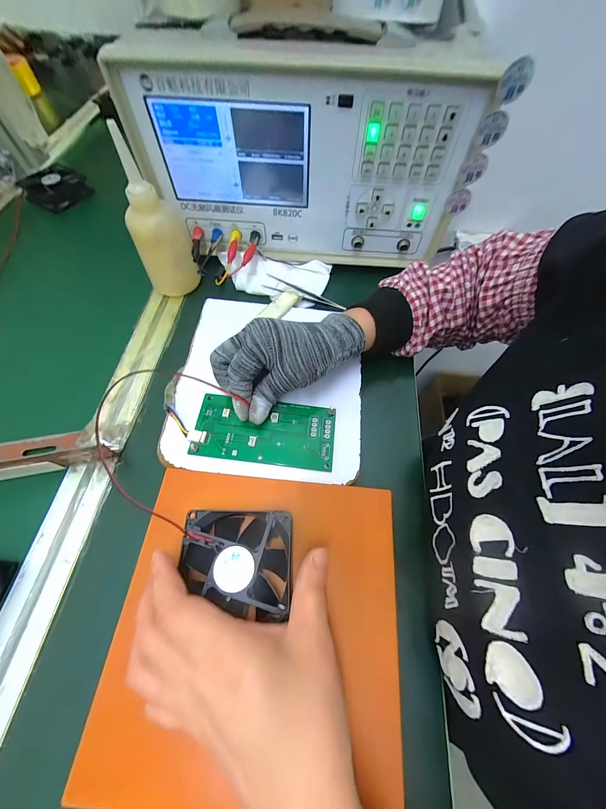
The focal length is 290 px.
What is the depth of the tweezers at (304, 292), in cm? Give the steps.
Edges: (267, 275), (345, 309)
True size parallel to the image plane ≈ 10.9 cm
Apparent size = √((345 - 267)² + (309 - 275)²) = 85 px
Distance = focal length × true size / apparent size = 290 × 10.9 / 85 = 37.2 cm
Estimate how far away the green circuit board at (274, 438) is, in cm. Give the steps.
Edges: (195, 424), (333, 441)
True size parallel to the image plane ≈ 13.5 cm
Apparent size = √((333 - 195)² + (441 - 424)²) = 139 px
Distance = focal length × true size / apparent size = 290 × 13.5 / 139 = 28.2 cm
